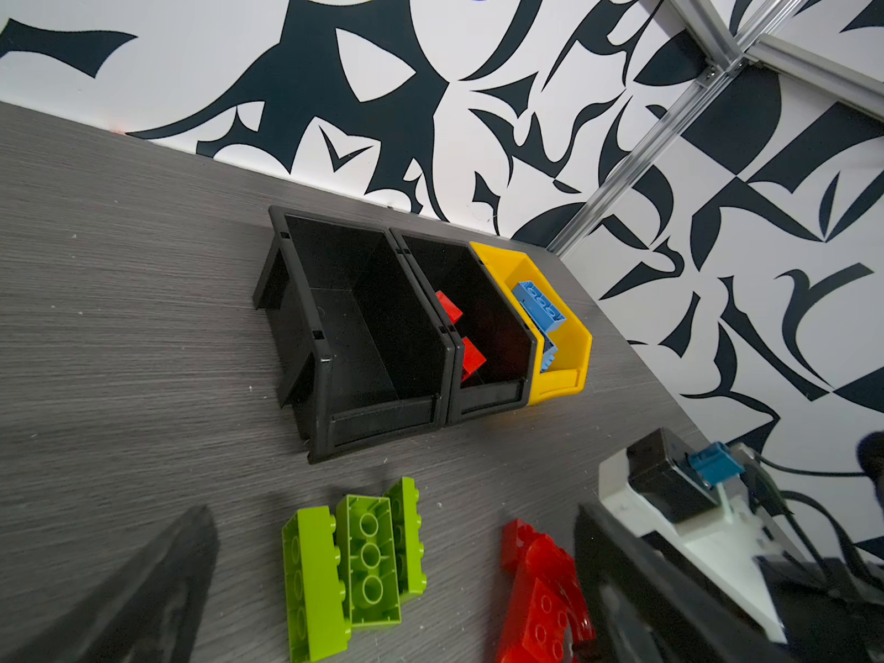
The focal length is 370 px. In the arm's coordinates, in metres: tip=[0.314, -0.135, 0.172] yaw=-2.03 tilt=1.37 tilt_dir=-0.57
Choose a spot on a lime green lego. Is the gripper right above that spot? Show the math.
Lime green lego: at (404, 495)
Going straight down, the gripper lands at: (243, 655)
Gap right in the picture ≈ 0.076 m
Gap up in the picture ≈ 0.079 m
Picture right, in the arm's axes = (cos(yaw), sin(yaw)) = (cos(-2.03), sin(-2.03)) = (-0.443, -0.896)
Picture up, in the arm's axes = (-sin(yaw), cos(yaw)) = (0.896, -0.443)
Move = gap right × picture right + gap up × picture up = 0.076 × (-0.443, -0.896) + 0.079 × (0.896, -0.443) = (0.037, -0.103) m
Goal = tip + move = (0.314, -0.135) + (0.037, -0.103) = (0.351, -0.238) m
Distance to move = √(0.037² + (-0.103)²) = 0.109 m
Lined up (within 0.02 m)? 0.109 ≥ 0.02, so no
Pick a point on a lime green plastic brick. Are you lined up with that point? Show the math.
Lime green plastic brick: at (364, 514)
Going straight down, the gripper lands at: (243, 655)
Gap right in the picture ≈ 0.051 m
Gap up in the picture ≈ 0.066 m
Picture right, in the arm's axes = (cos(yaw), sin(yaw)) = (cos(-2.03), sin(-2.03)) = (-0.443, -0.896)
Picture up, in the arm's axes = (-sin(yaw), cos(yaw)) = (0.896, -0.443)
Move = gap right × picture right + gap up × picture up = 0.051 × (-0.443, -0.896) + 0.066 × (0.896, -0.443) = (0.037, -0.075) m
Goal = tip + move = (0.314, -0.135) + (0.037, -0.075) = (0.351, -0.210) m
Distance to move = √(0.037² + (-0.075)²) = 0.084 m
Lined up (within 0.02 m)? 0.084 ≥ 0.02, so no
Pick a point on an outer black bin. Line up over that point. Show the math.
Outer black bin: at (364, 348)
Going straight down, the gripper lands at: (243, 655)
Gap right in the picture ≈ 0.051 m
Gap up in the picture ≈ 0.218 m
Picture right, in the arm's axes = (cos(yaw), sin(yaw)) = (cos(-2.03), sin(-2.03)) = (-0.443, -0.896)
Picture up, in the arm's axes = (-sin(yaw), cos(yaw)) = (0.896, -0.443)
Move = gap right × picture right + gap up × picture up = 0.051 × (-0.443, -0.896) + 0.218 × (0.896, -0.443) = (0.173, -0.142) m
Goal = tip + move = (0.314, -0.135) + (0.173, -0.142) = (0.487, -0.277) m
Distance to move = √(0.173² + (-0.142)²) = 0.224 m
Lined up before the move (within 0.02 m)? 0.224 ≥ 0.02, so no
